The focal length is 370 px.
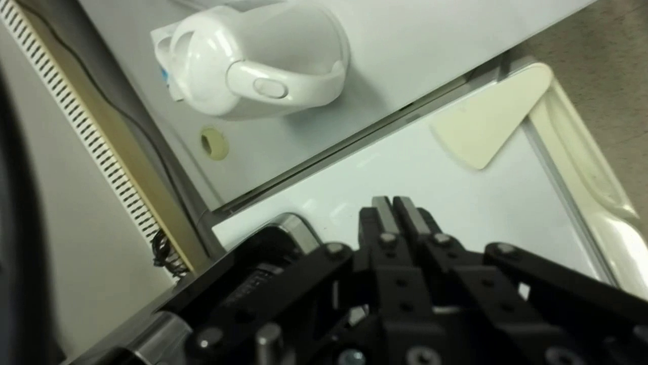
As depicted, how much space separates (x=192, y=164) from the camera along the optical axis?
83.1 centimetres

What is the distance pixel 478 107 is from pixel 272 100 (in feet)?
0.717

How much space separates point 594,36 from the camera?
3.486ft

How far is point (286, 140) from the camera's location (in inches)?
27.40

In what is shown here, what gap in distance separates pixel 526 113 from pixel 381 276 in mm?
337

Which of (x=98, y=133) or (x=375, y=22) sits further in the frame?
(x=98, y=133)

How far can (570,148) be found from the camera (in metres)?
0.384

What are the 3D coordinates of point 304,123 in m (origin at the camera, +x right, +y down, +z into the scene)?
(-0.039, -0.108, 0.668)

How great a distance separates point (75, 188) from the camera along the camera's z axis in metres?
0.619

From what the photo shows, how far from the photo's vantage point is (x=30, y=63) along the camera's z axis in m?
0.669

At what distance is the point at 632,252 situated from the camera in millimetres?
377

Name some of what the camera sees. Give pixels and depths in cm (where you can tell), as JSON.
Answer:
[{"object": "dark strip", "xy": [23, 253]}, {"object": "electric kettle", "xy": [290, 45], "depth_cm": 47.1}]

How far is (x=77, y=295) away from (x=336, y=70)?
0.506 meters

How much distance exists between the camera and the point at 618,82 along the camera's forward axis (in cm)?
107.1

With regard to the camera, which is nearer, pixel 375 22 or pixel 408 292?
pixel 408 292

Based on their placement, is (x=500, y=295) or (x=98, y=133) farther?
(x=98, y=133)

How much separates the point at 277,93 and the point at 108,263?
16.89 inches

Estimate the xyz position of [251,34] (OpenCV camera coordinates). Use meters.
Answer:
(-0.085, -0.170, 0.425)
